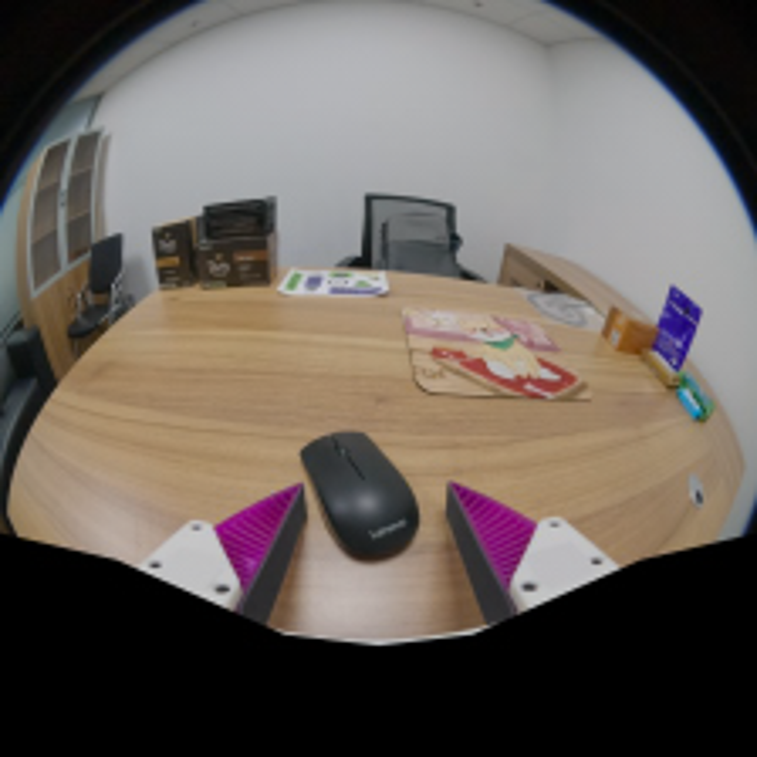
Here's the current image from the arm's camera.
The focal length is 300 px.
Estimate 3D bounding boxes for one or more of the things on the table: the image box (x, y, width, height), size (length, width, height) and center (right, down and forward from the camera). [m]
1. black computer mouse: [301, 433, 118, 125]; [0.100, 0.054, 0.033]; [-0.015, 0.078, 0.192] m

